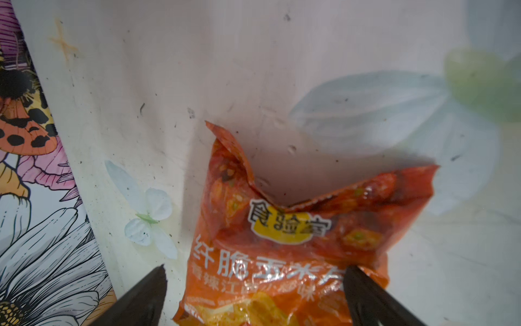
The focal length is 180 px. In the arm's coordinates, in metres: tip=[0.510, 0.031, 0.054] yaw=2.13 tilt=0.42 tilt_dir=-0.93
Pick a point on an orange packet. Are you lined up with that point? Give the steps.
Orange packet: at (272, 255)
Going straight down, the gripper lands at: (253, 276)
Error right in the image ≈ 0.008 m
Error up in the image ≈ 0.013 m
Image right, in the arm's axes = (cos(yaw), sin(yaw)) = (cos(2.13), sin(2.13)) = (-0.531, 0.848)
Image up, in the arm's axes = (-sin(yaw), cos(yaw)) = (-0.848, -0.531)
Move = error right × image right + error up × image up = 0.008 × (-0.531, 0.848) + 0.013 × (-0.848, -0.531) = (-0.015, 0.000) m
Target = tip + move = (0.510, 0.031) + (-0.015, 0.000) = (0.495, 0.031) m
Length of the move = √((-0.015)² + 0.000²) = 0.015 m
Lined up (within 0.02 m)? 0.015 < 0.02, so yes
